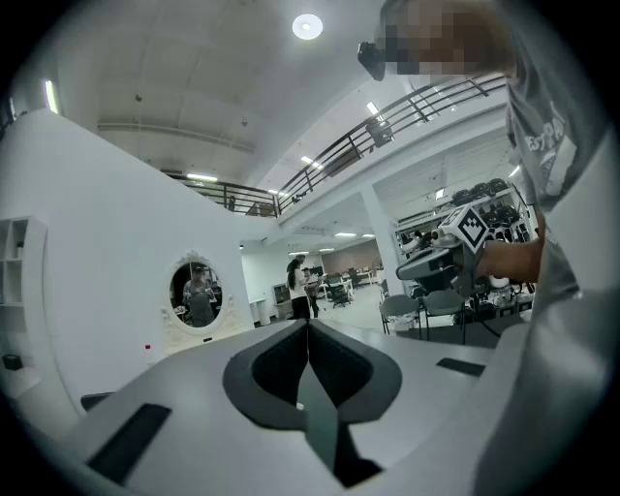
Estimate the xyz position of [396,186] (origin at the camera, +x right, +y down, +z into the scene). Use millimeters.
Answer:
(1639, -1159, 2345)

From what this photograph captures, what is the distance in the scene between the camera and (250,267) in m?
4.058

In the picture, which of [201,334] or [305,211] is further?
[305,211]

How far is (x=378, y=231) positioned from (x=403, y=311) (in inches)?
46.10

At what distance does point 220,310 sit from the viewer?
1114 mm

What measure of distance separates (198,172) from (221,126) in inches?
88.42

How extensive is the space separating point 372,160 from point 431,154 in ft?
2.825

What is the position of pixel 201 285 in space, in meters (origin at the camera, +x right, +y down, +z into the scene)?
(-0.924, 0.314, 1.086)

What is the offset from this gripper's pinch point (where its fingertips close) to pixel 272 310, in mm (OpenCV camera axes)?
(-1056, 1780, 4002)

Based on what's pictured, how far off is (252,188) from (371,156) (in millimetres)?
2914

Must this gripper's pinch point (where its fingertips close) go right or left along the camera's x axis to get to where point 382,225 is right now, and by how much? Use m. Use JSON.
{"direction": "right", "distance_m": 1.086}

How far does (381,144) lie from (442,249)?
9.575 feet

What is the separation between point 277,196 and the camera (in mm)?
4012

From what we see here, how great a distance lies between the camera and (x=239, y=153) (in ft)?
14.320

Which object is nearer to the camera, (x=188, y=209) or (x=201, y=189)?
(x=188, y=209)

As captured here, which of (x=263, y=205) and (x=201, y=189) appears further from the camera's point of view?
(x=263, y=205)

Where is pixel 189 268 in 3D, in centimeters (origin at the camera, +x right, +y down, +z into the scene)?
(-100.8, 16.9, 104.4)

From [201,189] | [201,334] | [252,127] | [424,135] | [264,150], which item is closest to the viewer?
[201,334]

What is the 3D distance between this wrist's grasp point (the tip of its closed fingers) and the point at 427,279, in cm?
28.6

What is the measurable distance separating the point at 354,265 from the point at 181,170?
717.7cm

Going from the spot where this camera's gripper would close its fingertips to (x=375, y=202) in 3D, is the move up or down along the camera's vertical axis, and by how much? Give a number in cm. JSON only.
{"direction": "up", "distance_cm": 75.4}

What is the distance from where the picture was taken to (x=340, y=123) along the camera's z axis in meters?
3.244

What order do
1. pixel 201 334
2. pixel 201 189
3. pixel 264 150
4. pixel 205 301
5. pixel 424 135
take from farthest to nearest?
pixel 264 150 > pixel 201 189 > pixel 424 135 > pixel 205 301 > pixel 201 334

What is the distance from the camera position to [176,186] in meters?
1.066

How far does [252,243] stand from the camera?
4.258 meters

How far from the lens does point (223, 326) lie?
1.066 meters

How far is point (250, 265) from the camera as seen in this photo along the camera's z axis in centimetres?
407.2
